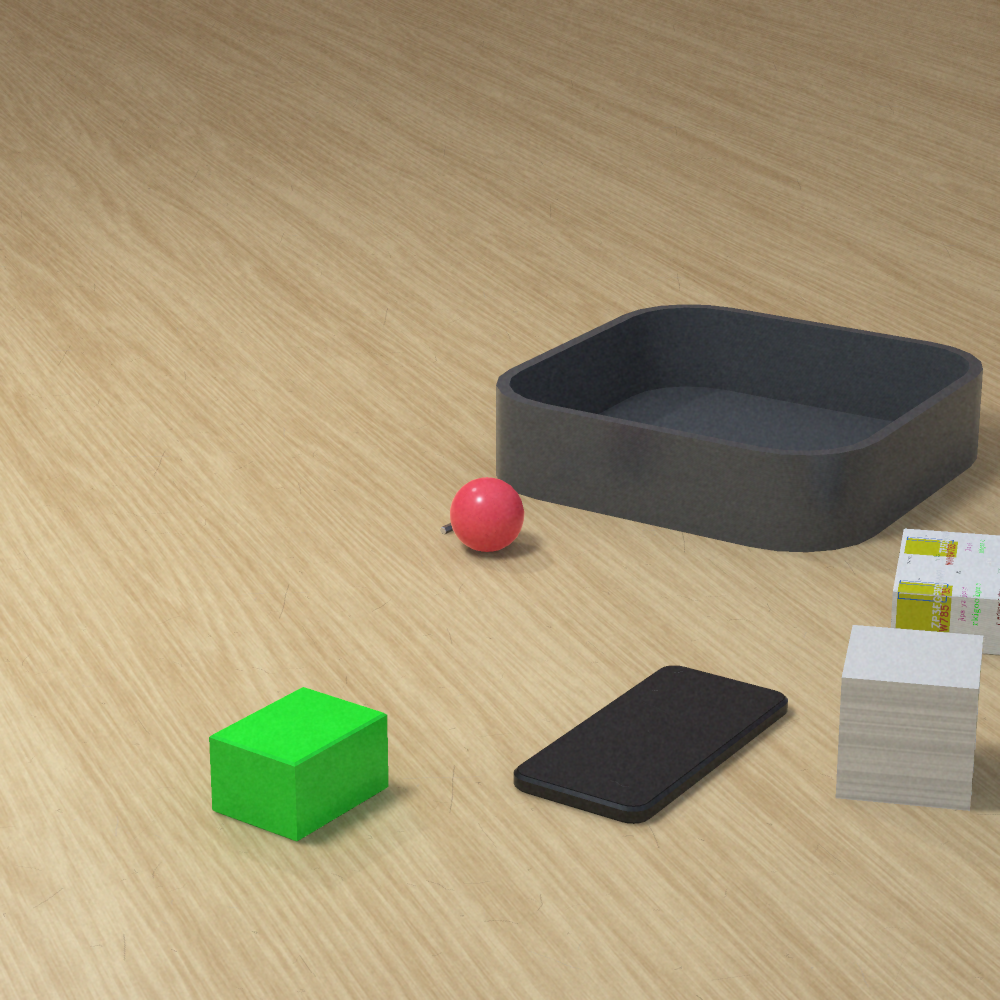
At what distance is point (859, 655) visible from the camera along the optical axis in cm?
111.1

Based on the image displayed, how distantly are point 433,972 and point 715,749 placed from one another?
212mm

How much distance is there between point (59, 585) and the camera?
1.334 m

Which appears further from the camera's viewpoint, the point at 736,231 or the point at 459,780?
the point at 736,231

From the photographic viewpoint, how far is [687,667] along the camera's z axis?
1.218 m

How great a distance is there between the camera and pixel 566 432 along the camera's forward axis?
142.7 centimetres

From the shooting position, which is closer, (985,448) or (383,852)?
(383,852)

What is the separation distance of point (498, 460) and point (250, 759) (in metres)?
0.438

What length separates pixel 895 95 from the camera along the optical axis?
2493mm

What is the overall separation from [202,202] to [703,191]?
1.353 ft

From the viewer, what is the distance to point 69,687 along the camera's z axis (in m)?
1.216

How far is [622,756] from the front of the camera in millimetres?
1129

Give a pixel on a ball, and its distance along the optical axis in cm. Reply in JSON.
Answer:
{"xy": [487, 514], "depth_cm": 135.4}

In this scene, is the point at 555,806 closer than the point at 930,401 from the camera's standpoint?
Yes

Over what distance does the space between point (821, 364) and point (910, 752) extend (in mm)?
526

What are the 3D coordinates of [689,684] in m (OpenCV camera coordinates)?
(0.088, 0.086, 1.200)

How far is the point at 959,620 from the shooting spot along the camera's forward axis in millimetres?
1247

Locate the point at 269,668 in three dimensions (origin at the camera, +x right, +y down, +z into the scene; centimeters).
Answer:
(-11.1, 8.1, 123.7)
